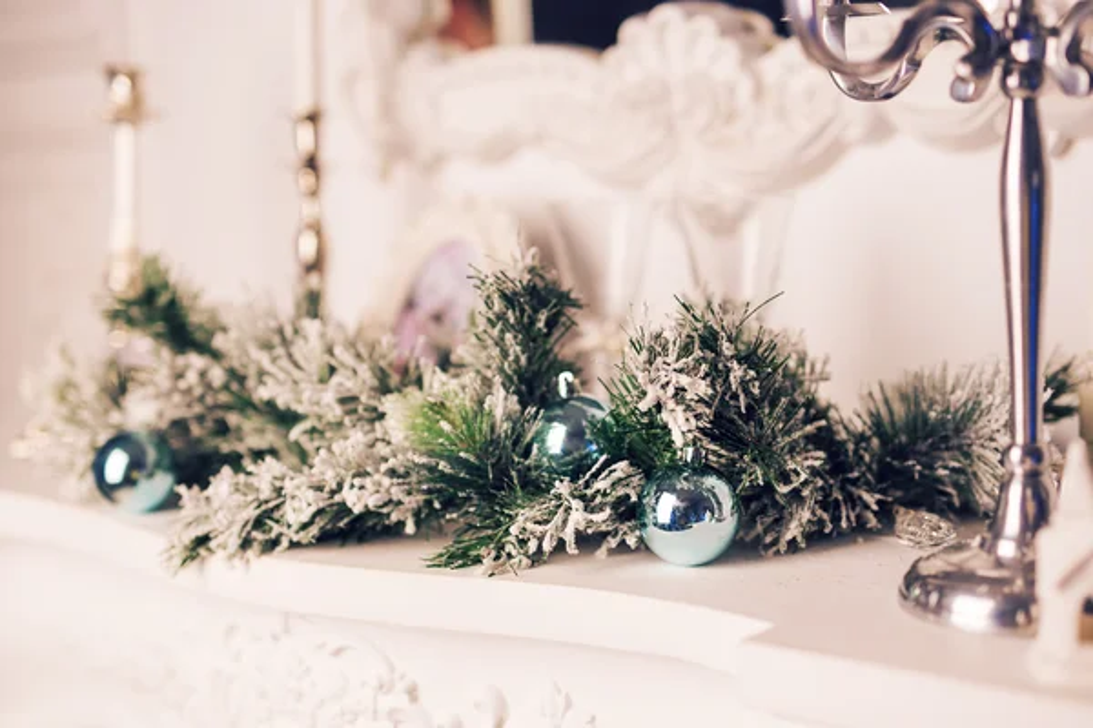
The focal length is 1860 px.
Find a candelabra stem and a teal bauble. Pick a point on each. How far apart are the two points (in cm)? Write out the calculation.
Candelabra stem: pixel (1026, 485), depth ≈ 102.5 cm
Teal bauble: pixel (689, 514), depth ≈ 112.2 cm
Offset across the image ≈ 17.9 cm
Depth offset = 112.2 - 102.5 = 9.7 cm
Total distance = sqrt(offset across the image^2 + depth offset^2) = sqrt(17.9^2 + 9.7^2) = 20.4 cm
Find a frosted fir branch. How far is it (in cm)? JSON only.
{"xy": [303, 503], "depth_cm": 119.8}
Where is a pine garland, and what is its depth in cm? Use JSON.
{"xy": [485, 408], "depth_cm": 117.8}
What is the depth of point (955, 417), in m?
1.225
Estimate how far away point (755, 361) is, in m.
1.152
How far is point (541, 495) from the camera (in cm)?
116.1
